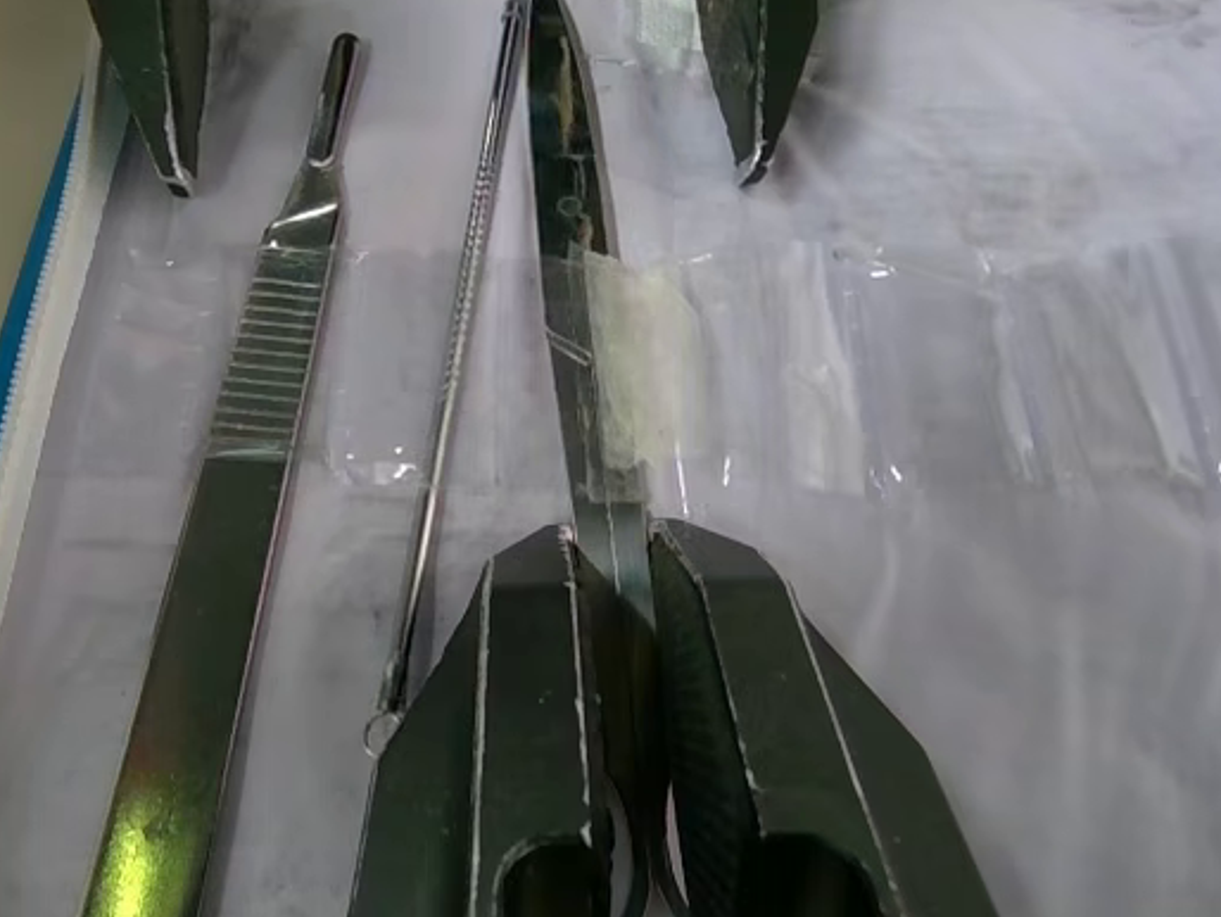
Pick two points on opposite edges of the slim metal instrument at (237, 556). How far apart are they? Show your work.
Actual size ≈ 1.1 cm
Endpoints: (178, 542), (270, 565)
Size in pixels = √((270 − 178)² + (565 − 542)²) = 95 px
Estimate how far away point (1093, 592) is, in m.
0.112
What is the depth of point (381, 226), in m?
0.126
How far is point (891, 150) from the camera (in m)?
0.138
